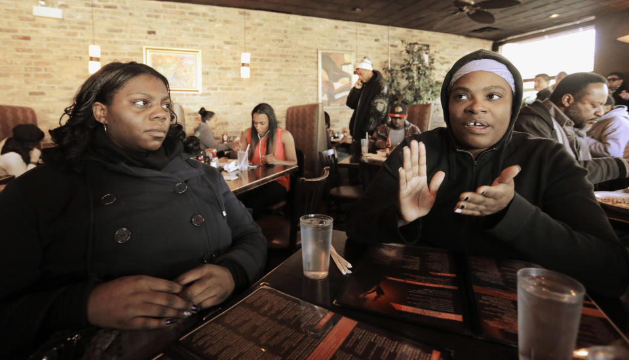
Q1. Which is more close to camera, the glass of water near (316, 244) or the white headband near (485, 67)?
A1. I'd say the glass of water.

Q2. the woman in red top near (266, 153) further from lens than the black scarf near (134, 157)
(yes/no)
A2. yes

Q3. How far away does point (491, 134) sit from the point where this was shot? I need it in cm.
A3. It's 105.5cm away.

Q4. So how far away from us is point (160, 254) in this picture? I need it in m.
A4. Approximately 0.918m.

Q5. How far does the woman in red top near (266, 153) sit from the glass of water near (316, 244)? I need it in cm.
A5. The distance is about 217.6cm.

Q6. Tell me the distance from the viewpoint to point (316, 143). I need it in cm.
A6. Around 378.4cm.

